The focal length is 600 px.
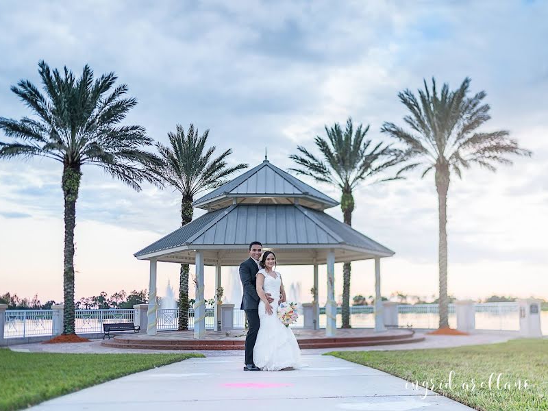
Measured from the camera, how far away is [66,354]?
15802 mm

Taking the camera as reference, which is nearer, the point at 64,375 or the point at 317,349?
the point at 64,375

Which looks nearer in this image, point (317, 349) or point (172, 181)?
point (317, 349)

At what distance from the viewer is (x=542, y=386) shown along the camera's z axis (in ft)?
29.6

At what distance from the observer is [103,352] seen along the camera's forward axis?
18233 mm

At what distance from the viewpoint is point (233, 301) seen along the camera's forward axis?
41983 mm

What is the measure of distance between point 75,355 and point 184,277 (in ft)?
51.0

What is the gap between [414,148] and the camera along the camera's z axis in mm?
31391

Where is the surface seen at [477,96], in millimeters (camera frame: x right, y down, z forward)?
(10358, -5572, 30675)

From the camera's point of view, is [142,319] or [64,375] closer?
[64,375]

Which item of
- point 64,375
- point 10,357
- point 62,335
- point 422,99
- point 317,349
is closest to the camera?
point 64,375

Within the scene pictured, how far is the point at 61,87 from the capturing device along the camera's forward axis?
2632 cm

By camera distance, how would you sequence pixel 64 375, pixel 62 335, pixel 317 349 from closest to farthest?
pixel 64 375, pixel 317 349, pixel 62 335

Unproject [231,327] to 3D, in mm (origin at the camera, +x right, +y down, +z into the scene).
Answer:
(-1994, 5788, 28394)

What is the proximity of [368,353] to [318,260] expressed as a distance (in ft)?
43.1

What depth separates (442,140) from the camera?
30.9m

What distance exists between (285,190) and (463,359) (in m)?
11.8

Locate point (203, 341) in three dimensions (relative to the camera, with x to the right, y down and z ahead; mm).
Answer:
(-2385, 4574, 20173)

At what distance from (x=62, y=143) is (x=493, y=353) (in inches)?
771

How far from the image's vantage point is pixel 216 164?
3261 cm

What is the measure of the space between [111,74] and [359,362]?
64.6 feet

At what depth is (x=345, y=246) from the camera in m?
21.2

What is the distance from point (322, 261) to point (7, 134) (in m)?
15.2
